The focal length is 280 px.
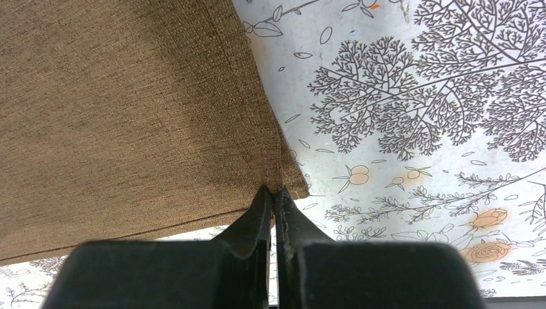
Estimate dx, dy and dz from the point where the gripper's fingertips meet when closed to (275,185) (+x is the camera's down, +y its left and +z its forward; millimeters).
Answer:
(-3, -1, 4)

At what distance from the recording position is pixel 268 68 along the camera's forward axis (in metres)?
0.124

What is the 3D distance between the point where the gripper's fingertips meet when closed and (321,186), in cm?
3.3

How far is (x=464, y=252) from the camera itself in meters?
0.198

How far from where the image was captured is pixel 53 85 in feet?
0.442

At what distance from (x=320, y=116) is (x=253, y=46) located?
0.046 meters

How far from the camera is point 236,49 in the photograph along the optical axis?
118 millimetres

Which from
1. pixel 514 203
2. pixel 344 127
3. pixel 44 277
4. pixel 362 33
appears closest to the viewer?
pixel 362 33

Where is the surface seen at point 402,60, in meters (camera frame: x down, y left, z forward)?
(-0.042, -0.054, 0.118)

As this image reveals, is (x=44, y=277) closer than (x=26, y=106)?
No

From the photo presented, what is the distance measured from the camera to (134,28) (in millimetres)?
116

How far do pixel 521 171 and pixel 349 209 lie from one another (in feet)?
0.314

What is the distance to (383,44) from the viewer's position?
0.115 m

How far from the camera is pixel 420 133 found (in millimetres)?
140

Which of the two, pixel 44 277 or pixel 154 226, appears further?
pixel 44 277

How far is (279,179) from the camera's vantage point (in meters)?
0.153

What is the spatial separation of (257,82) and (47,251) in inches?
9.32

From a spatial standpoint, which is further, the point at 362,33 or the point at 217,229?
the point at 217,229

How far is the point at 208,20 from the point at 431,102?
0.106 metres

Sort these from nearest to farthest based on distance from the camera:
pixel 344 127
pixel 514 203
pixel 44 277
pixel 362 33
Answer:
pixel 362 33 → pixel 344 127 → pixel 514 203 → pixel 44 277

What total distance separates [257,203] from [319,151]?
53 mm

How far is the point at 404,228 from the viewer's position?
186mm

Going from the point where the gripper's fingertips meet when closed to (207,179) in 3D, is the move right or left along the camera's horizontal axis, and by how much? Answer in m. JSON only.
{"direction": "left", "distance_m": 0.040}

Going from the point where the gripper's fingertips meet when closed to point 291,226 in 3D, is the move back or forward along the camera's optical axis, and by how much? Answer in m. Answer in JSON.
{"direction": "back", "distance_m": 0.060}

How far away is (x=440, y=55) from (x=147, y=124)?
14.2 cm

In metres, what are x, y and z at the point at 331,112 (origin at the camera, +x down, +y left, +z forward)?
(-0.022, -0.027, 0.136)

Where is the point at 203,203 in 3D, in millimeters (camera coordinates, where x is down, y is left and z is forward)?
(29, 46, 178)
